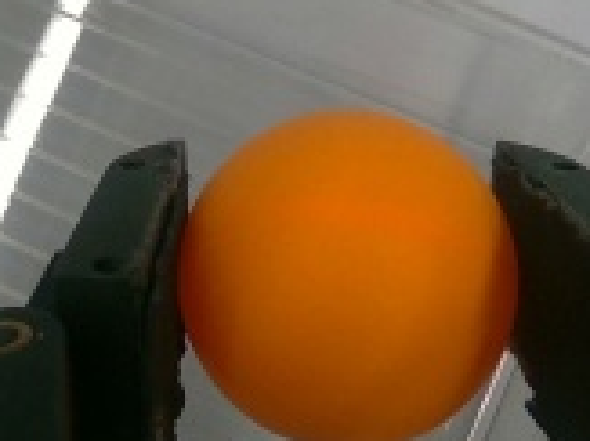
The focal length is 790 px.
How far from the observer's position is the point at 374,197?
0.07 m

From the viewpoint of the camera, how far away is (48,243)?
0.18 meters

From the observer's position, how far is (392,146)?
0.262 feet

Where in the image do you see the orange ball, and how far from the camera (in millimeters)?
(345,272), 73 millimeters

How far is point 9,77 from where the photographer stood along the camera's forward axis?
0.584ft

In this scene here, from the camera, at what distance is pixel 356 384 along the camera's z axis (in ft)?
0.24

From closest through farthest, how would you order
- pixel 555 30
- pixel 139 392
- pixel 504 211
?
1. pixel 139 392
2. pixel 504 211
3. pixel 555 30

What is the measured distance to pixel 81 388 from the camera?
66mm

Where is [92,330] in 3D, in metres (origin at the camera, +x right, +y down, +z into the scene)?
(-0.017, 0.009, 0.065)

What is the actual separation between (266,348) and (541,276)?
2.8 cm

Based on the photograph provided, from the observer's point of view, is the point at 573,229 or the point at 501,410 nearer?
the point at 573,229

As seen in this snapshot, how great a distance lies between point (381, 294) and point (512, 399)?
0.12m

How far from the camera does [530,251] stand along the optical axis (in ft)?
0.27

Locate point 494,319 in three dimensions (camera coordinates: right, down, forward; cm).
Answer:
(1.9, 1.0, 7.8)

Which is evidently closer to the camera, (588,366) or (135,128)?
(588,366)

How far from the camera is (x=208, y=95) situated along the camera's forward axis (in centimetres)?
17.8

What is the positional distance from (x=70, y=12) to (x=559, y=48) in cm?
11.2

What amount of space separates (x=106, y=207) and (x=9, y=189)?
0.367ft
